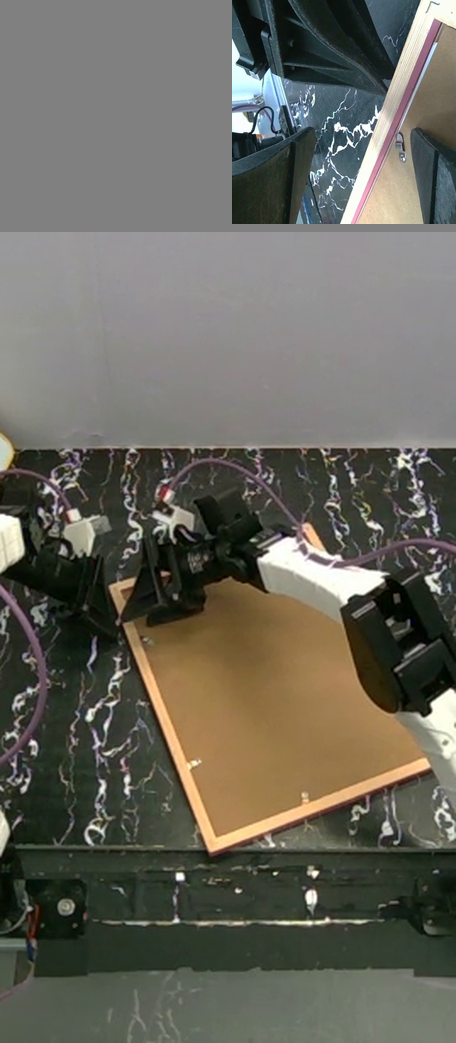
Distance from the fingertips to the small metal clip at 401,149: 38 millimetres.
